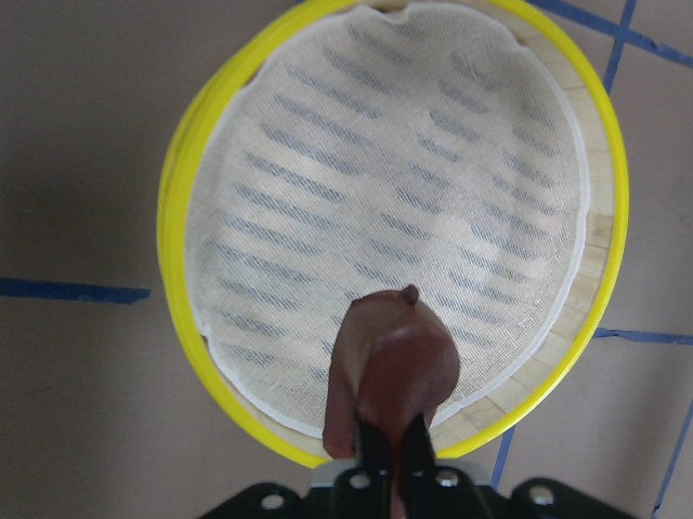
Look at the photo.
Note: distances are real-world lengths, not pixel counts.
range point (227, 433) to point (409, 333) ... 23.8 cm
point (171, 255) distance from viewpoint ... 18.8 cm
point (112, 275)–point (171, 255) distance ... 12.2 cm
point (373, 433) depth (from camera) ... 13.9 cm
